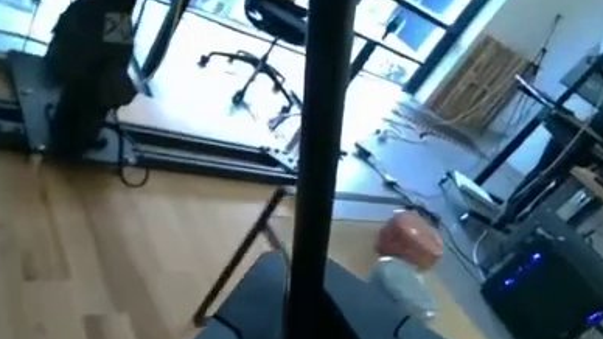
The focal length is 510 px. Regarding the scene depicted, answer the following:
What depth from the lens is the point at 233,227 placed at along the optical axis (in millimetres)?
660

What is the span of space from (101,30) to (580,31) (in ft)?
19.08

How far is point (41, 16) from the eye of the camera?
8.572 feet

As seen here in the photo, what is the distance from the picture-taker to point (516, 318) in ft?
9.28

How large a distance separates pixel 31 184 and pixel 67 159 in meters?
0.07

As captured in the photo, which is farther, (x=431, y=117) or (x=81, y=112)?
(x=431, y=117)

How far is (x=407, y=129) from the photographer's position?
4.68m

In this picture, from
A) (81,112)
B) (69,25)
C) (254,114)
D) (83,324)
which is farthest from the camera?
(254,114)

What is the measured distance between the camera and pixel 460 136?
5.46 meters

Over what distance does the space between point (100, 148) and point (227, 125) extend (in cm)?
29.5

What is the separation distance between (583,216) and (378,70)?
2628mm

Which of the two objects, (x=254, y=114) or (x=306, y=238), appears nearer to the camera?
(x=306, y=238)

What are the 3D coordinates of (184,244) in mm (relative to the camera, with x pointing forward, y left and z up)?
(577, 139, -88)

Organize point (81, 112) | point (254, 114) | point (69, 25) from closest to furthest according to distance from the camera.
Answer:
1. point (69, 25)
2. point (81, 112)
3. point (254, 114)

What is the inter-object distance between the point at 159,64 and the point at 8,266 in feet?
7.98

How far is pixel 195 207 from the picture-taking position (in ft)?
2.11

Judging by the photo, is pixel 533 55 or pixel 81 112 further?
pixel 533 55

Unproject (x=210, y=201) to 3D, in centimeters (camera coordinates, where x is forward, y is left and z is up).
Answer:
(67.2, 12.4, -4.3)

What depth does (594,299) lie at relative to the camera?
8.477 ft

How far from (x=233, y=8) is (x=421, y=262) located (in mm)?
3572

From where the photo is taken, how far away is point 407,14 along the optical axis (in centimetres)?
519.5

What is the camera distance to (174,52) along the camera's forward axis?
320.6 cm

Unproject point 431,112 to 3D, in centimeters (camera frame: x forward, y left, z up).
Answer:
(562.7, -138.4, 61.0)
